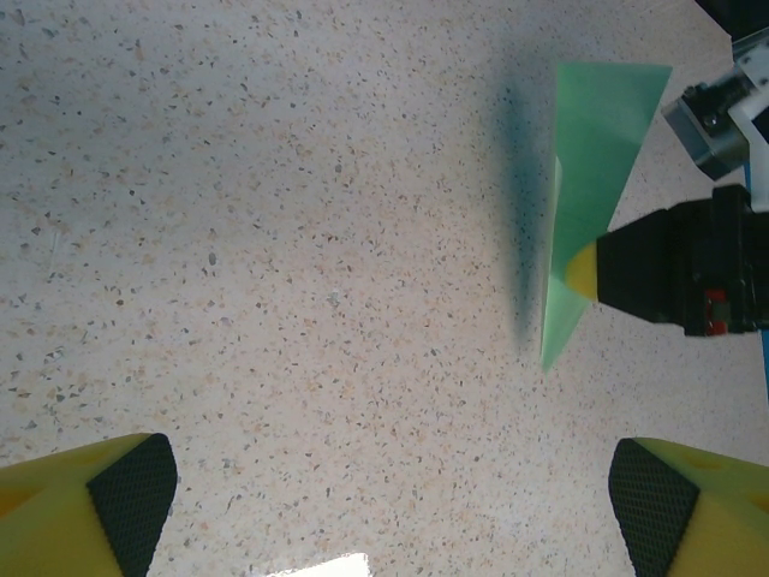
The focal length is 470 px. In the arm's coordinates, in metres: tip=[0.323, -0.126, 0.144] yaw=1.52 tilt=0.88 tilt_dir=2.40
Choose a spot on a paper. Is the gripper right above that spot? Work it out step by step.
Paper: pixel (607, 102)
Spot straight below the gripper: (202, 408)
Offset right in the image ~ 0.199 m
Offset up in the image ~ 0.173 m
Image right, in the arm's axes = (cos(yaw), sin(yaw)) = (cos(1.52), sin(1.52)) = (0.051, 0.999)
Image up, in the arm's axes = (-sin(yaw), cos(yaw)) = (-0.999, 0.051)
Move = offset right * image right + offset up * image up = 0.199 * (0.051, 0.999) + 0.173 * (-0.999, 0.051) = (-0.163, 0.208) m
Target = tip + move = (0.323, -0.126) + (-0.163, 0.208) = (0.160, 0.082) m
Length of the move = sqrt((-0.163)**2 + 0.208**2) = 0.264 m
Lined up (within 0.02 m)? 0.264 >= 0.02, so no
